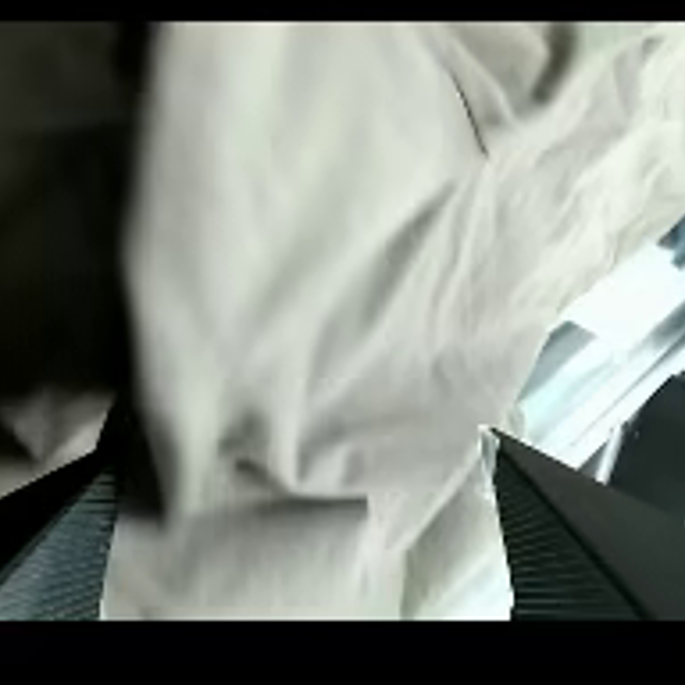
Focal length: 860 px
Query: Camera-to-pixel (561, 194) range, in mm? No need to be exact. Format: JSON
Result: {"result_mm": 384}
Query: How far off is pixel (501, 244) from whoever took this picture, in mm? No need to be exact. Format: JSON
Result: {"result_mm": 367}
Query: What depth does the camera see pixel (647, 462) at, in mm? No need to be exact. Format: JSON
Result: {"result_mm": 705}
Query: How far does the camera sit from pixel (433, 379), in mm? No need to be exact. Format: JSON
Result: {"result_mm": 378}
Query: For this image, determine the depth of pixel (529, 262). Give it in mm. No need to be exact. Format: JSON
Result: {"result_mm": 389}
